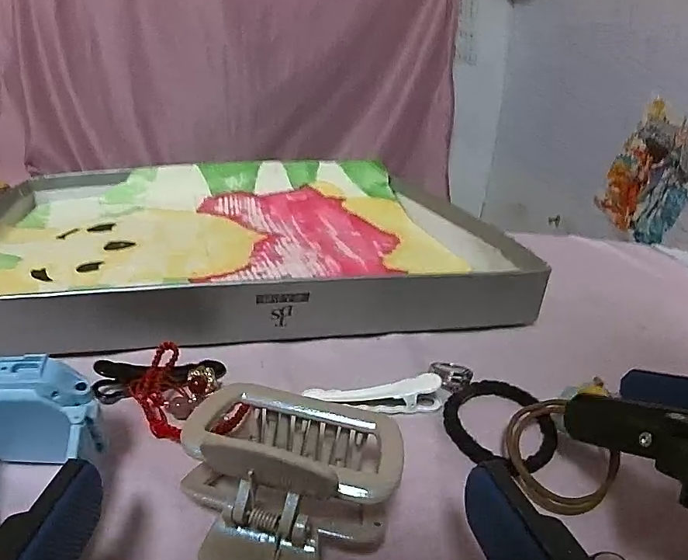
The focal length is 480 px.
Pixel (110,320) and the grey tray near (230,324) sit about 0.053 m from each other.
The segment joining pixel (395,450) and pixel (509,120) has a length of 1.621 m.
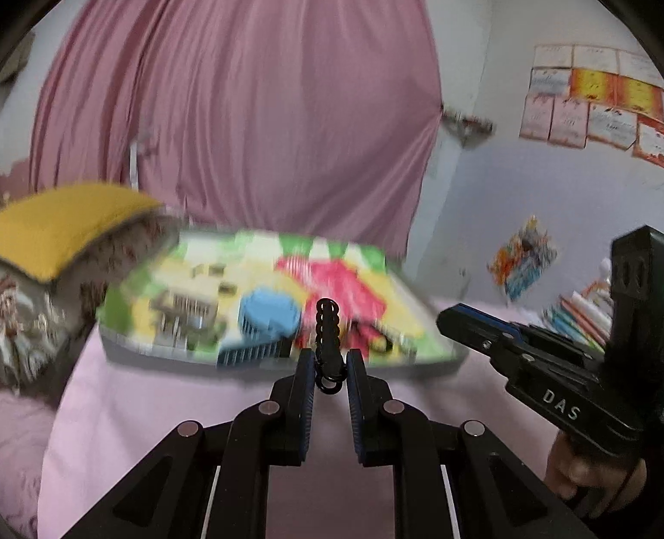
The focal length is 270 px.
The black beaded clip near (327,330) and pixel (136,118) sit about 1.474 m from each other.
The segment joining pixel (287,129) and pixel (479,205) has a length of 1.063 m.
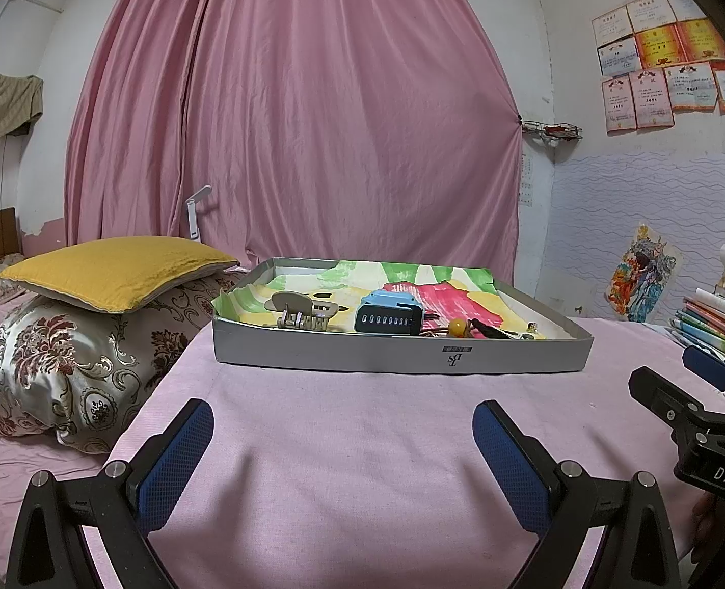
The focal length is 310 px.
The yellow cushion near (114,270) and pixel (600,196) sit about 1.656 m from each other.
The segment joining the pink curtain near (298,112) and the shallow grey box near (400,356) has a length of 1.330 m.
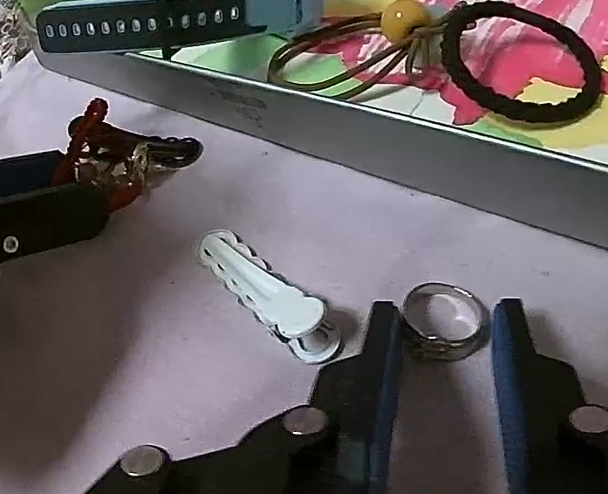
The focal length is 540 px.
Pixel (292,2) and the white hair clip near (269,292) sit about 0.107 m from each other.
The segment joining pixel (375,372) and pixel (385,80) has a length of 0.118 m.
